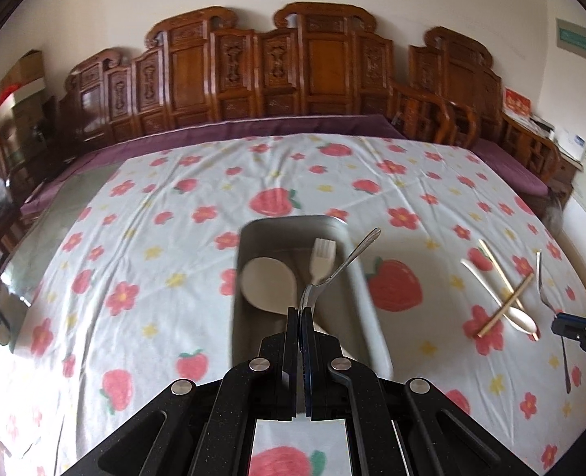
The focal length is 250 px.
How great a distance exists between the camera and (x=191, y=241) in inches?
13.54

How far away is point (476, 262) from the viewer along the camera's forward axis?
30.0 cm

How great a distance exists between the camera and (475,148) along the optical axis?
886 millimetres

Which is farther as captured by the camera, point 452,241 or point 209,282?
point 452,241

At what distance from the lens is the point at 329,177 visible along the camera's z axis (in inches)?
18.20

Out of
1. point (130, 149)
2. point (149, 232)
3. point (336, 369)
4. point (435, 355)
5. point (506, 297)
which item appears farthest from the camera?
point (130, 149)

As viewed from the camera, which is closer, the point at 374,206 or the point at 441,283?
the point at 441,283

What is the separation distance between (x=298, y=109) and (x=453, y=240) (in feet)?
3.469

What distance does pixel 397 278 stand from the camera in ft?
0.945

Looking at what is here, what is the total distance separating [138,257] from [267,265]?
0.211m

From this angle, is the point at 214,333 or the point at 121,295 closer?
the point at 214,333

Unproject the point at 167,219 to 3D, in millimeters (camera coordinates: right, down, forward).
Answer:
(-212, -33, 384)

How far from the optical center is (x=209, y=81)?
3.420 ft

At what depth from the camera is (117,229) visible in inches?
14.76

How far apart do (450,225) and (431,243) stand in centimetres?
7.4

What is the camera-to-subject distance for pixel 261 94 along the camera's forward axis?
1.093m

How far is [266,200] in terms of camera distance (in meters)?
0.411

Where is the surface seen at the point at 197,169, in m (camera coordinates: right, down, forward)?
(-0.209, -0.152, 0.508)

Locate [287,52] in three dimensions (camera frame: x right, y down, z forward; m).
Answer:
(-0.035, -0.922, 0.988)

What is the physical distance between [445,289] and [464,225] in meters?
0.164

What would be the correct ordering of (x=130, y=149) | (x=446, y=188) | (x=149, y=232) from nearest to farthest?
(x=149, y=232) → (x=446, y=188) → (x=130, y=149)

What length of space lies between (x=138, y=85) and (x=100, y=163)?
494 mm

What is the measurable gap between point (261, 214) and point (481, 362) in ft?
1.196
